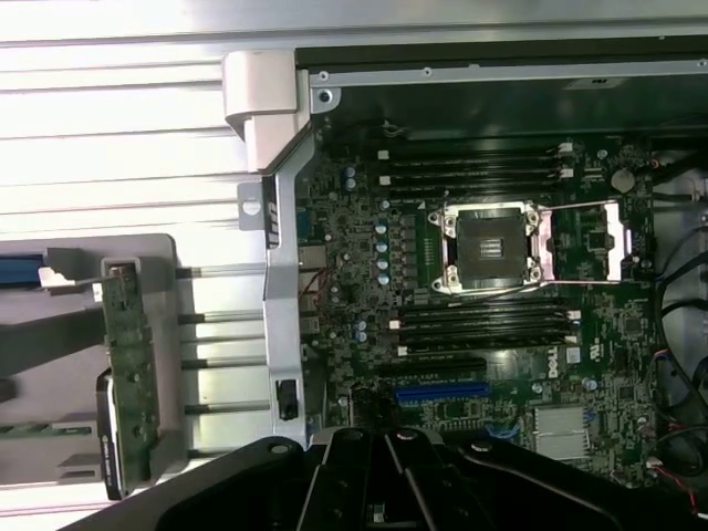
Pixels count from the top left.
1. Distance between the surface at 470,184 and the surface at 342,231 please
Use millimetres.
113 millimetres or so.
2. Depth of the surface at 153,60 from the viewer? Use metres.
The surface at 153,60 sits about 0.363 metres away.
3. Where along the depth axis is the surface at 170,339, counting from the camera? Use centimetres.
37.1 centimetres or so.
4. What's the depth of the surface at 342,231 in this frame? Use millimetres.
358 millimetres from the camera.
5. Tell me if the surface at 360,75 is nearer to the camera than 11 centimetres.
nope
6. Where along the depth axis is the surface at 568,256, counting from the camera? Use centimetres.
The camera is 36.4 centimetres from the surface at 568,256.
